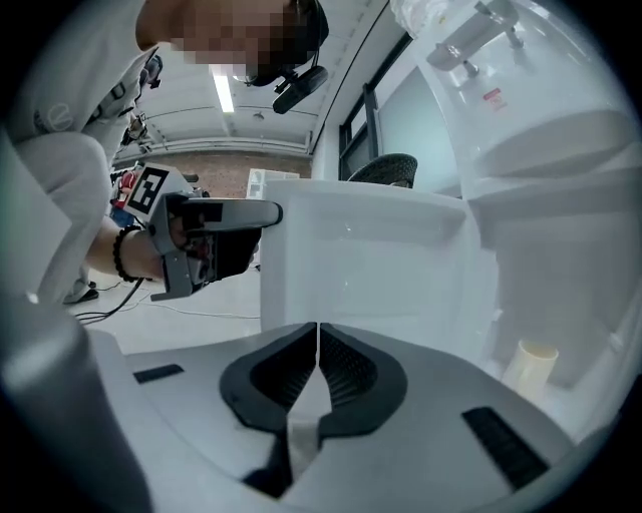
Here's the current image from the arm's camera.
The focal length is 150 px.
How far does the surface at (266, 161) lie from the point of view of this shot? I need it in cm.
roughly 302 centimeters
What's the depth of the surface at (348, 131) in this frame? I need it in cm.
roughly 223 centimeters
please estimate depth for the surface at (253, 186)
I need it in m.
roughly 2.72 meters
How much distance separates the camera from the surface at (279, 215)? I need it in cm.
roughly 16 centimeters
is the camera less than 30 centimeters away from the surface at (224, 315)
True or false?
false
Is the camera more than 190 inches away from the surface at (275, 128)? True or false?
false
